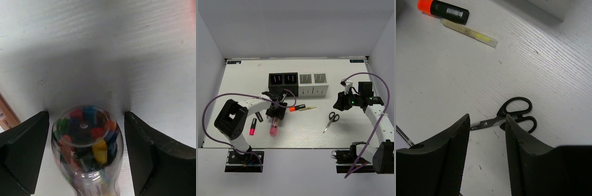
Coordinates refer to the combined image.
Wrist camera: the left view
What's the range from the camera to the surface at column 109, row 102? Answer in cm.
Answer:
14.3 centimeters
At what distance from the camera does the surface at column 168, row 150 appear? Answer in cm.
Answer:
7.4 centimeters
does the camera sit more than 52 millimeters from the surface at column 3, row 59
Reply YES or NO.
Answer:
YES
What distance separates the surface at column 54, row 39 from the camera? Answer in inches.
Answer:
4.4 inches
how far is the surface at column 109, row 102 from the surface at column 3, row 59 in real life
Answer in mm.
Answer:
78 millimeters
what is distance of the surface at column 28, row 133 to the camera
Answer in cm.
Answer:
10.3 centimeters
